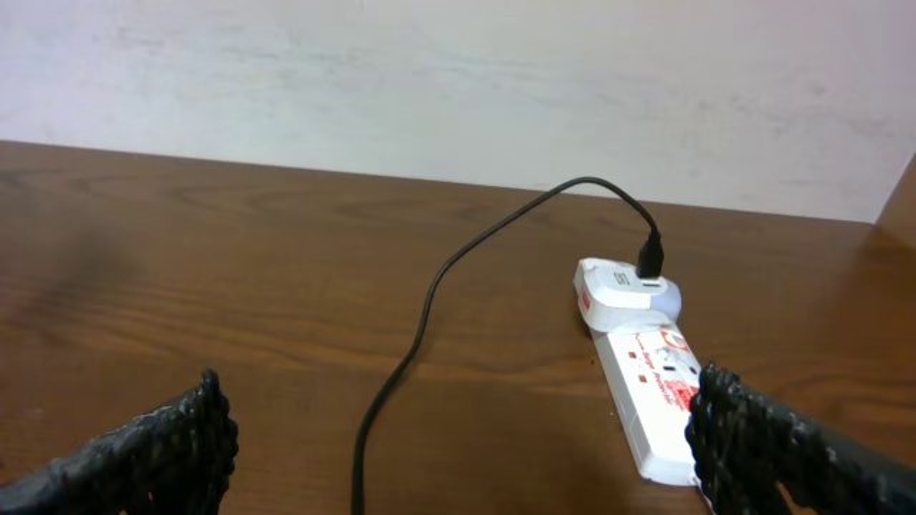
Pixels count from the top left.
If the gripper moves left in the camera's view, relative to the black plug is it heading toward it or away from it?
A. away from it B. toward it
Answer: A. away from it
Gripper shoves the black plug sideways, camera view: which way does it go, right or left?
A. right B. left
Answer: A. right
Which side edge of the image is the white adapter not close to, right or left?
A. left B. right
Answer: A. left
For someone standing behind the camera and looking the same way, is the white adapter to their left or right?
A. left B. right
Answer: B. right
